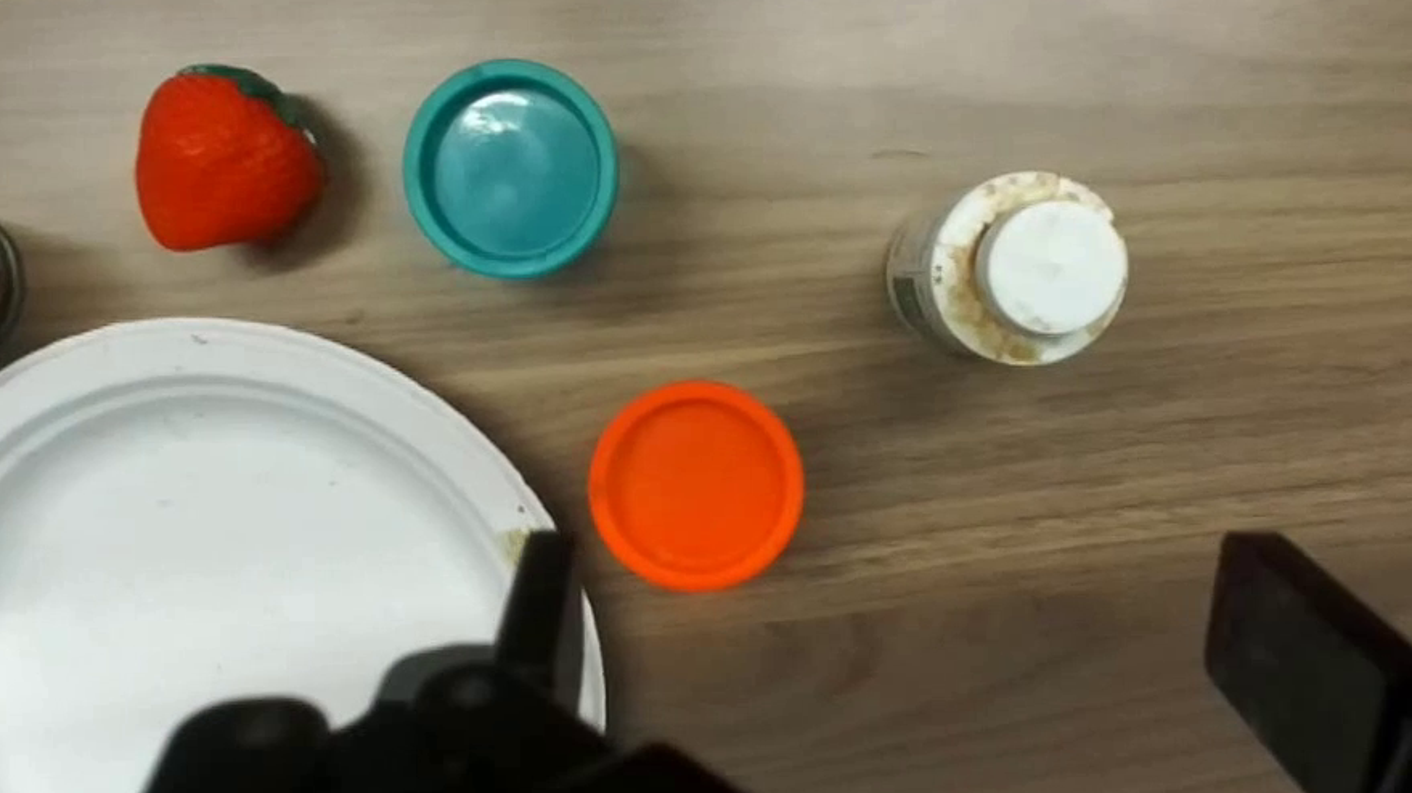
true width of the bottle cap near (506, 148)	51 millimeters
true width of the orange lid	51 millimeters
the orange lid/the white bottle near (1006, 264) farther from lens	The orange lid
the bottle cap near (506, 148) depth estimate	280 millimeters
distance between the bottle cap near (506, 148) and the orange lid near (699, 464)	88 millimeters
